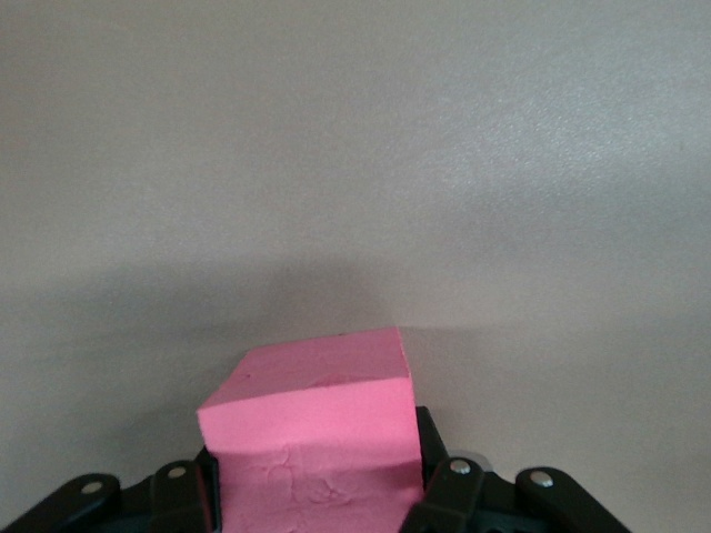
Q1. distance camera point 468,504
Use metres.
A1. That's 0.094 metres.

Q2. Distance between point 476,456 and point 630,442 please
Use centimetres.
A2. Close to 6.2 centimetres.

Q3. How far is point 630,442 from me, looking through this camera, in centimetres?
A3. That's 17.0 centimetres.

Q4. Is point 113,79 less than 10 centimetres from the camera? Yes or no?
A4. No

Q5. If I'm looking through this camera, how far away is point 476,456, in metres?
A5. It's 0.174 metres away.

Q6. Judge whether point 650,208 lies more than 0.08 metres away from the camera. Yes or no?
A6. Yes

